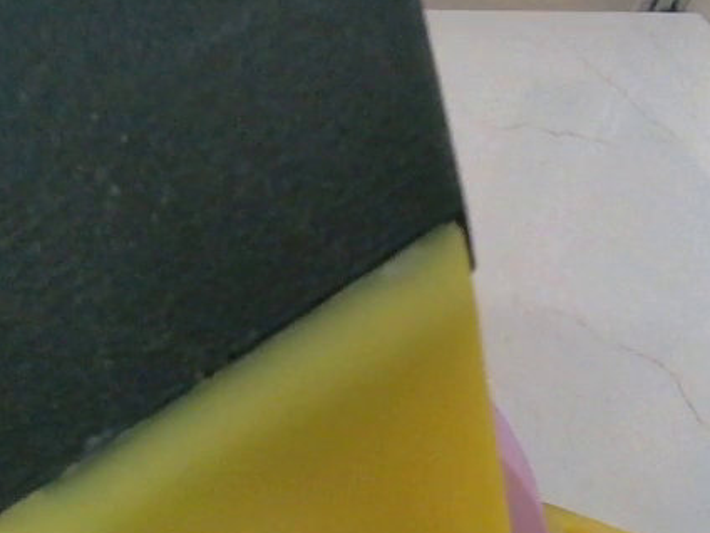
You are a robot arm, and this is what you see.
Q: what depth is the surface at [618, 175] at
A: 486 mm
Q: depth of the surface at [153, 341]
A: 46 mm
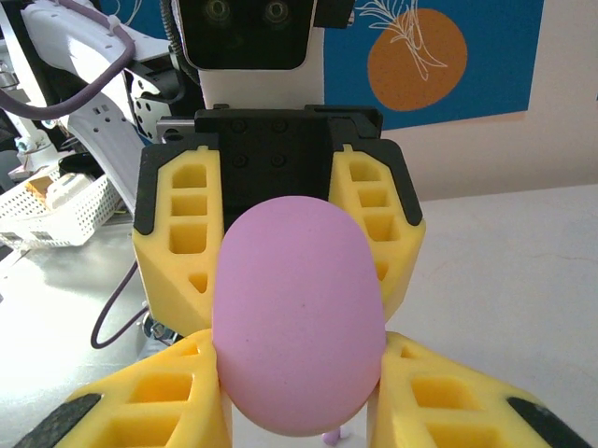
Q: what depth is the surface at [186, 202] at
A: 113 mm
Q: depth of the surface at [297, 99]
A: 159 mm
